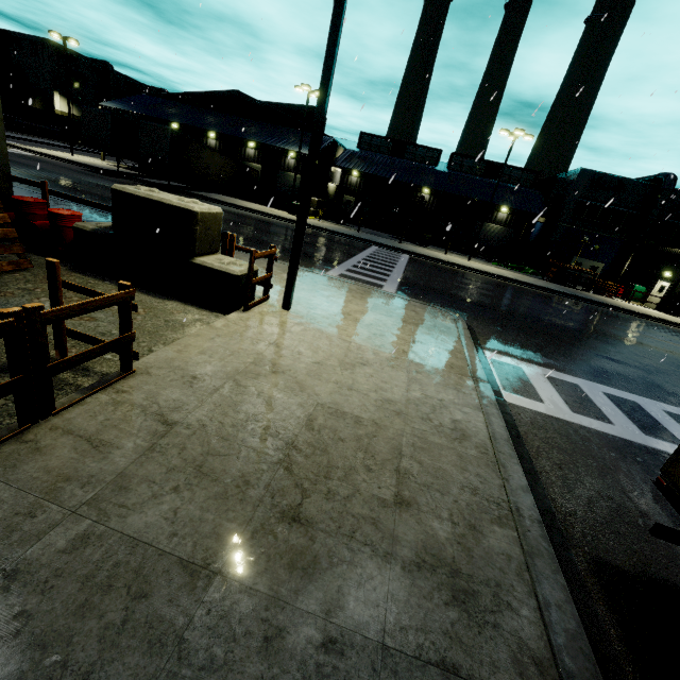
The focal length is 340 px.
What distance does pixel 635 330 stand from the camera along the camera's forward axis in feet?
59.3

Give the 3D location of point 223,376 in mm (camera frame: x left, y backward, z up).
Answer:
(1645, -4809, -518)

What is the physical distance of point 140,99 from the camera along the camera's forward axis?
38.5 m

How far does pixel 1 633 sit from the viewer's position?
76.4 inches

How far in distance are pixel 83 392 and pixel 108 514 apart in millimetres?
1791

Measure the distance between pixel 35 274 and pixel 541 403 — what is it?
34.9ft

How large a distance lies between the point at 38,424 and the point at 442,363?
633 cm

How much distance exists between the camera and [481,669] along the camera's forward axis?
2.32m

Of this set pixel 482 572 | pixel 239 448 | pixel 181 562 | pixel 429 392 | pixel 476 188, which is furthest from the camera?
pixel 476 188

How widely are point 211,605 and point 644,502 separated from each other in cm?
582

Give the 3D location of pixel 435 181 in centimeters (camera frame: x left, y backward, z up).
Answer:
(-1065, -3809, 1780)

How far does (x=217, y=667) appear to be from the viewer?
2020 millimetres

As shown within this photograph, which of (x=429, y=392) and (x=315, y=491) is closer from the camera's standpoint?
(x=315, y=491)

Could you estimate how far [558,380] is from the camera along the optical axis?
8.52 metres

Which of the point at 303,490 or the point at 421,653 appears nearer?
the point at 421,653

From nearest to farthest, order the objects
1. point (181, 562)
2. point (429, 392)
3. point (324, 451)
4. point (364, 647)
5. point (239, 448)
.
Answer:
point (364, 647)
point (181, 562)
point (239, 448)
point (324, 451)
point (429, 392)

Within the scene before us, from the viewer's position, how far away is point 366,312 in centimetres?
909

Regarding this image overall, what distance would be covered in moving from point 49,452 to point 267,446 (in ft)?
6.42

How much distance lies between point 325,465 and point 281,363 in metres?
2.22

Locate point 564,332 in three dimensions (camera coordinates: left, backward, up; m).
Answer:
(-9.14, -13.83, 0.32)

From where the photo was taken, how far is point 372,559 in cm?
286

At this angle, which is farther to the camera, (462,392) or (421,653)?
(462,392)

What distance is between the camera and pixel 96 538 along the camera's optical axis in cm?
251
